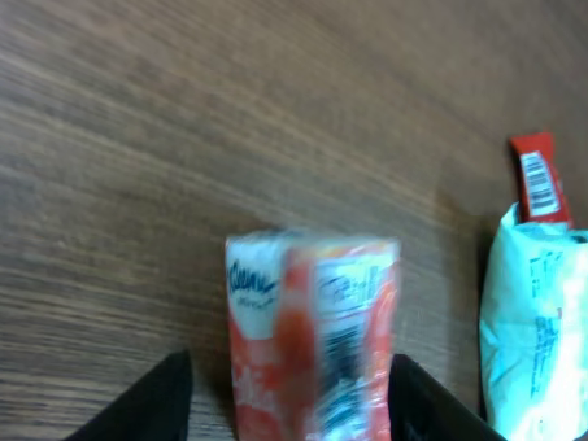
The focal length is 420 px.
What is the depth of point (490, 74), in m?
0.210
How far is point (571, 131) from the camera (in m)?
0.254
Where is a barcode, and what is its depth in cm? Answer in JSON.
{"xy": [543, 200], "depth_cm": 21.4}
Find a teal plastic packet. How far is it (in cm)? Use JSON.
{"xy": [545, 328], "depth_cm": 17.9}
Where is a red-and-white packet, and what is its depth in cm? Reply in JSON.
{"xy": [312, 286], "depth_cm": 8.7}
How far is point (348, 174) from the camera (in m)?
0.161
